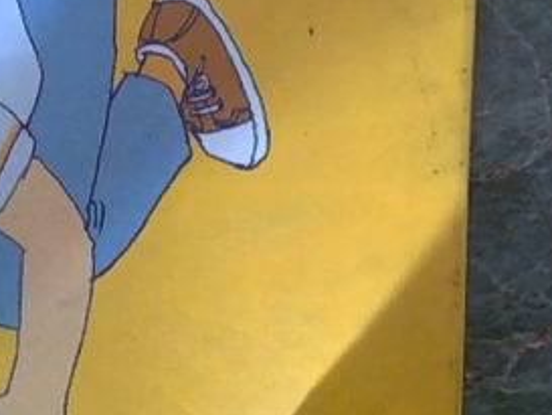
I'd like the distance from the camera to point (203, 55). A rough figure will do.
9 centimetres
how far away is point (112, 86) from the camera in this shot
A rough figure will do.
10 centimetres
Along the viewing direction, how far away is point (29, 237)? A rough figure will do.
10 centimetres
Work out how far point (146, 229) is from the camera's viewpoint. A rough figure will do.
10 centimetres
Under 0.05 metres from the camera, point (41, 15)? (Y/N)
N
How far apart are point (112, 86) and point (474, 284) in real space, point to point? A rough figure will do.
5 centimetres
